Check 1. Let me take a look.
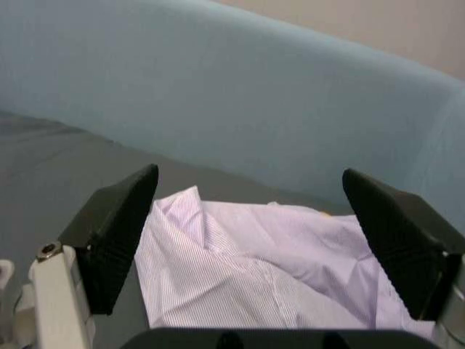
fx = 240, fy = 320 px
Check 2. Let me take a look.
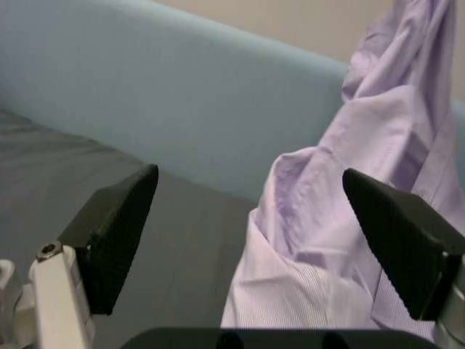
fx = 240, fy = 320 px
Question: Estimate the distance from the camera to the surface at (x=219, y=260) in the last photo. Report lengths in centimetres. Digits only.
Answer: 49.4

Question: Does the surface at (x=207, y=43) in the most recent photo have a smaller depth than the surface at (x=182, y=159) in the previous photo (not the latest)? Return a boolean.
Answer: True

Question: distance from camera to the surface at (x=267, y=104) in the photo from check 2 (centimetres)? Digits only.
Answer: 67.8

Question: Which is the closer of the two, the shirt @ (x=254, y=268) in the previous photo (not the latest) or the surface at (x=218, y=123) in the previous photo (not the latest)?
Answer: shirt @ (x=254, y=268) in the previous photo (not the latest)

